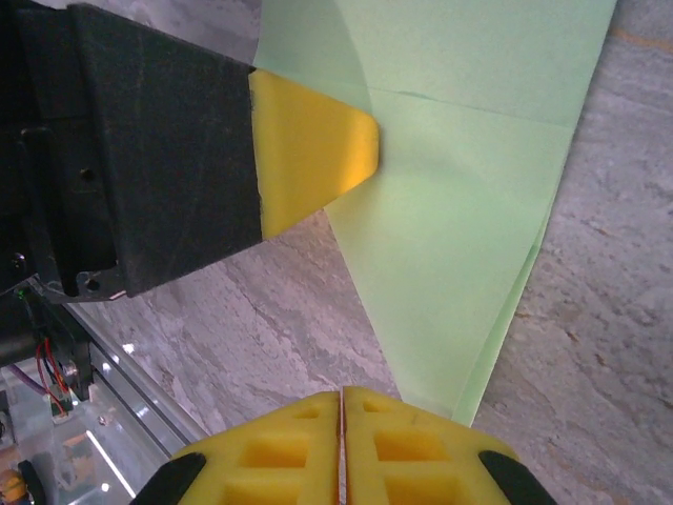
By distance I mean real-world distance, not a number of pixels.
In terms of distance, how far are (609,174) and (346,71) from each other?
0.230ft

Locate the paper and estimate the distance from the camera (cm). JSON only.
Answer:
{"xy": [463, 210], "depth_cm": 10.0}

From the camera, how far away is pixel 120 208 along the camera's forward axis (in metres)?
0.084

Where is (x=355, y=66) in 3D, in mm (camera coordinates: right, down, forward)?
(5, -51, 111)

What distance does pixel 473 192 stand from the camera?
0.098m

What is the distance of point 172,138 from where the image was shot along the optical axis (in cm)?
8.2

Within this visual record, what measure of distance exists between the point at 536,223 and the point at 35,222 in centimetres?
11.0

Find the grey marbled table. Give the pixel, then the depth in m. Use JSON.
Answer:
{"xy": [263, 316], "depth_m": 0.164}

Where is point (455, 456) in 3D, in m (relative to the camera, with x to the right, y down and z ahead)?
(0.018, 0.031, 0.062)

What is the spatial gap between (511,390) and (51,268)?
114 millimetres

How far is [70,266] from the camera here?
9.6 cm

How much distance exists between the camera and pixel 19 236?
9.5 centimetres

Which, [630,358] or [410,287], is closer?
[630,358]

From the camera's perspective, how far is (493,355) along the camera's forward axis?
0.103 m

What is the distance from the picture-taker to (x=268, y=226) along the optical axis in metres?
0.090

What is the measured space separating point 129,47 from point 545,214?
0.294 ft

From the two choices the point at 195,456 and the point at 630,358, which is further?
the point at 630,358

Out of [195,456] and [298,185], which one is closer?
[195,456]

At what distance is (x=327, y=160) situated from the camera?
0.096m
